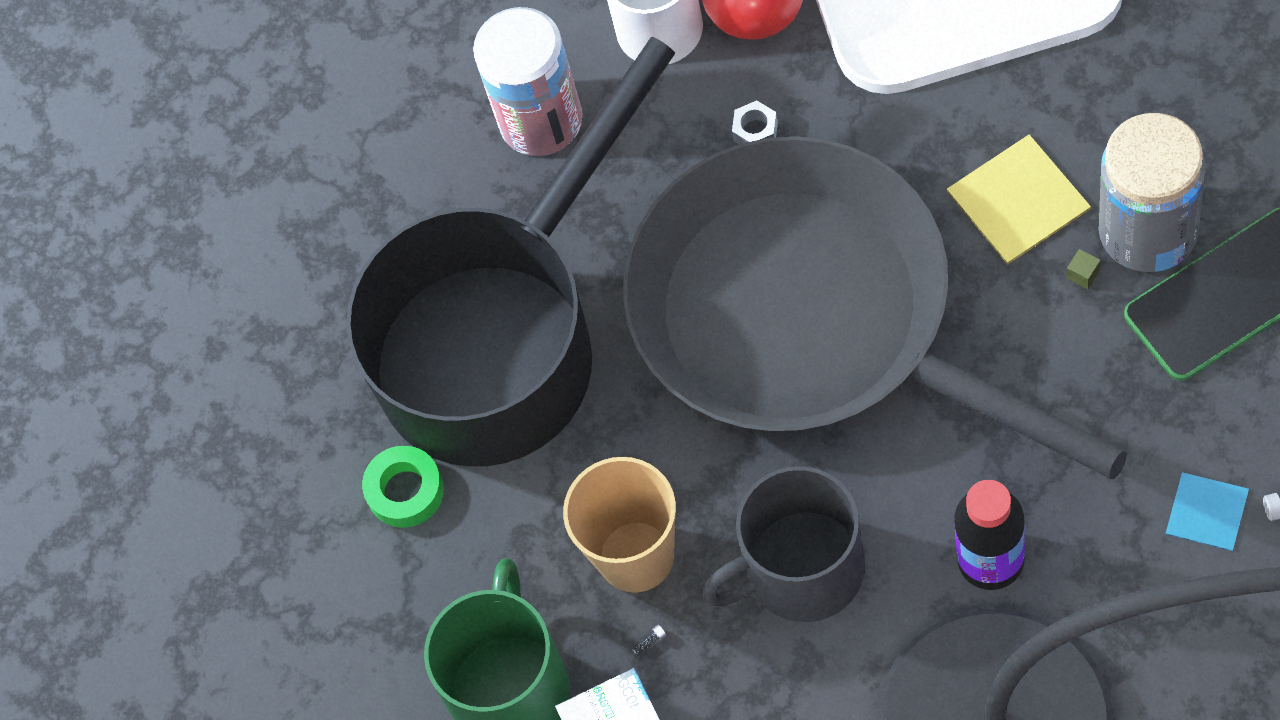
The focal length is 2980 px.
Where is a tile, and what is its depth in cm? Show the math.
Pixel: (1018, 199)
Opposite edges: (977, 226), (1060, 171)
Apparent span = sqrt((1060 - 977)^2 + (226 - 171)^2) = 100 px
Actual span: about 7.7 cm
Depth = focal length * actual span / apparent span = 2980 * 7.7 / 100 = 229.5 cm
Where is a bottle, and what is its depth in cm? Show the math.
Pixel: (990, 536)
Opposite edges: (956, 537), (1024, 532)
Apparent span = sqrt((1024 - 956)^2 + (537 - 532)^2) = 68 px
Actual span: about 4.7 cm
Depth = focal length * actual span / apparent span = 2980 * 4.7 / 68 = 206.0 cm
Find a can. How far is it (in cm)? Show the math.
Pixel: (528, 81)
Opposite edges: (488, 95), (569, 68)
Apparent span = sqrt((569 - 488)^2 + (95 - 68)^2) = 85 px
Actual span: about 6.4 cm
Depth = focal length * actual span / apparent span = 2980 * 6.4 / 85 = 224.4 cm
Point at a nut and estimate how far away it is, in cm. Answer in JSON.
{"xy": [752, 115], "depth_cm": 229.3}
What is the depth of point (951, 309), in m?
2.216
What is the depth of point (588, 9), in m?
2.359
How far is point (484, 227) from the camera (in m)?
2.212
